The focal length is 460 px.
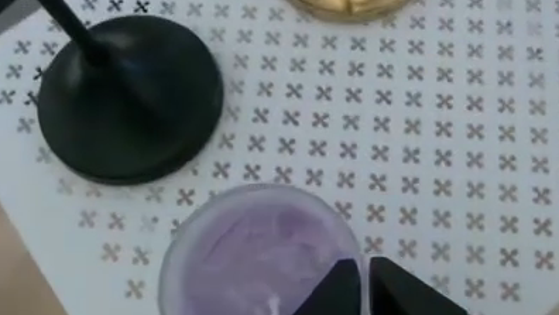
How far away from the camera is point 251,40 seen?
0.187m

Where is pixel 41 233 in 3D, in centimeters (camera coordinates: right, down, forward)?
(-8.4, 2.7, 16.7)

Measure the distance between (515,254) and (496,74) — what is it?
6.8 cm

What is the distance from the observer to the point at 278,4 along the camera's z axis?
0.192m

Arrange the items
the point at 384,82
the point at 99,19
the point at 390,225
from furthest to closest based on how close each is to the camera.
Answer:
the point at 99,19
the point at 384,82
the point at 390,225

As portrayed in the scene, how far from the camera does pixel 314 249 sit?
5.03 inches

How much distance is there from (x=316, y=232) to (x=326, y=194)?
0.099 ft

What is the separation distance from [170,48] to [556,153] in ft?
0.473

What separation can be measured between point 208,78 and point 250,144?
0.029 metres

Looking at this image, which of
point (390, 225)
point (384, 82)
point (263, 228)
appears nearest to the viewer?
point (263, 228)

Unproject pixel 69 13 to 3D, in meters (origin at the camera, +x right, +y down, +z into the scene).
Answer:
(-0.058, -0.040, 0.135)

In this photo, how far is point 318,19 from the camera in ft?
0.613

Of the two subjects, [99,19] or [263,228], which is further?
[99,19]

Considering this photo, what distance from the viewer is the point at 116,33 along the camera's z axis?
18.0cm

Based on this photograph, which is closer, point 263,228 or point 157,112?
point 263,228

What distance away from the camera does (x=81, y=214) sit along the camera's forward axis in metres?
0.168

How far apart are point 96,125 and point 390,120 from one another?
0.338ft

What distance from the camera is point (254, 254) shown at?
5.02 inches

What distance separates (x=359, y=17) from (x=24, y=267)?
26.6 cm

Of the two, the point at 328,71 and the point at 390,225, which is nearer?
the point at 390,225

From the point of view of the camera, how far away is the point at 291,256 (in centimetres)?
12.6

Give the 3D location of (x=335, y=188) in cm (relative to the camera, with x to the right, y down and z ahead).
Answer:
(2.0, 1.1, 16.0)

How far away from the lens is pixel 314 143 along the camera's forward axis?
0.550ft
